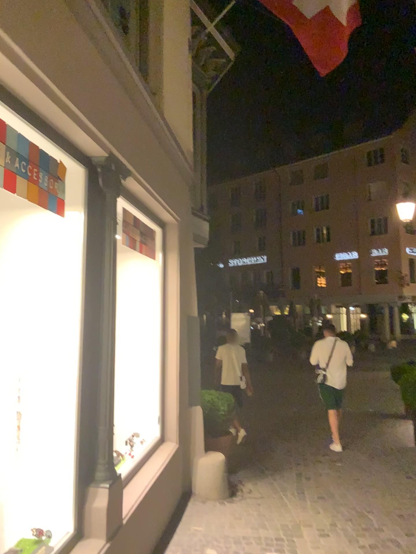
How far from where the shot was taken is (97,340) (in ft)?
9.39

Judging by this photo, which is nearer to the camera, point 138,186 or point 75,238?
point 75,238

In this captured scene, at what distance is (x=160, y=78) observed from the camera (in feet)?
13.9

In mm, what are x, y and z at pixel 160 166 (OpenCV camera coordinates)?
(-412, -919, 4078)

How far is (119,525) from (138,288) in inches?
95.8

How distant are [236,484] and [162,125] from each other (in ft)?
12.3

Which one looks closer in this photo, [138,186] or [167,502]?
[138,186]

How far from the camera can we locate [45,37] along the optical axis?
195 cm

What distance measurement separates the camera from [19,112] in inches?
83.5

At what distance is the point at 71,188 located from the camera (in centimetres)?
262

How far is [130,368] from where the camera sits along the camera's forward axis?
4.78 metres

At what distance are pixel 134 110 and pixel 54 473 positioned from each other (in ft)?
7.83

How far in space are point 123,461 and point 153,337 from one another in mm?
1469

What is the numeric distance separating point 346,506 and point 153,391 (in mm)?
2120

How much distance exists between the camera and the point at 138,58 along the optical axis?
3.93 m

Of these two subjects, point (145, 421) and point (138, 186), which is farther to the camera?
point (145, 421)

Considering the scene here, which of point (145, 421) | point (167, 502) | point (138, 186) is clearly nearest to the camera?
point (138, 186)

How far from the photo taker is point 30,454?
270cm

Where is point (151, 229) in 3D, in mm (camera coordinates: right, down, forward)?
(-551, -414, 4609)

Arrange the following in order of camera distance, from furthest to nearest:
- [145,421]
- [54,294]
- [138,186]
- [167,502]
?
[145,421] → [167,502] → [138,186] → [54,294]

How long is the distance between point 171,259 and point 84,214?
87.3 inches

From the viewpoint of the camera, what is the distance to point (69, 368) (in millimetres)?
2723

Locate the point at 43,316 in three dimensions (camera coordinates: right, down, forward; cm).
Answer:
(-98, 27, 276)
